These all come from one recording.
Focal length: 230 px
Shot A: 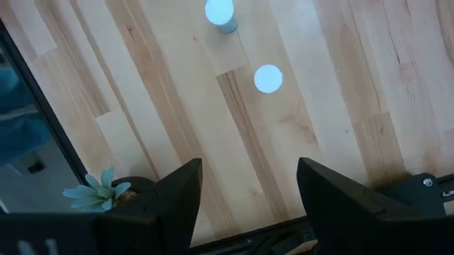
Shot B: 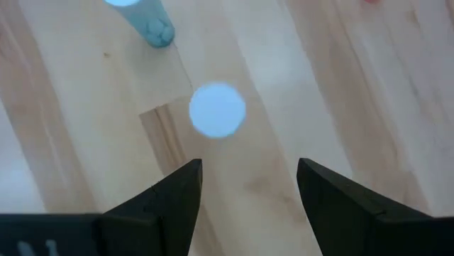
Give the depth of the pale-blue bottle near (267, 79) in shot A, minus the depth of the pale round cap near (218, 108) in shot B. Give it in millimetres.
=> 106
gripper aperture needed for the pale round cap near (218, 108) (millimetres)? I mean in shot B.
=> 27
